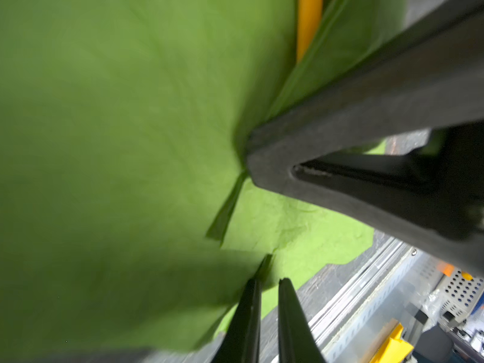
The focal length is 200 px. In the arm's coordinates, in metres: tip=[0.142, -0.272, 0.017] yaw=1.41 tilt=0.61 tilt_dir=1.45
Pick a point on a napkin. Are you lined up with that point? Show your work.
Napkin: pixel (100, 157)
Going straight down, the gripper lands at: (264, 290)
Gap right in the picture ~ -0.042 m
Gap up in the picture ~ 0.069 m
Picture right, in the arm's axes = (cos(yaw), sin(yaw)) = (cos(1.41), sin(1.41)) = (0.160, 0.987)
Picture up, in the arm's axes = (-sin(yaw), cos(yaw)) = (-0.987, 0.160)
Move = gap right * picture right + gap up * picture up = -0.042 * (0.160, 0.987) + 0.069 * (-0.987, 0.160) = (-0.075, -0.030) m
Target = tip + move = (0.142, -0.272) + (-0.075, -0.030) = (0.067, -0.302) m
Length of the move = sqrt((-0.075)**2 + (-0.030)**2) = 0.081 m
Lined up (within 0.02 m)? 0.081 >= 0.02, so no
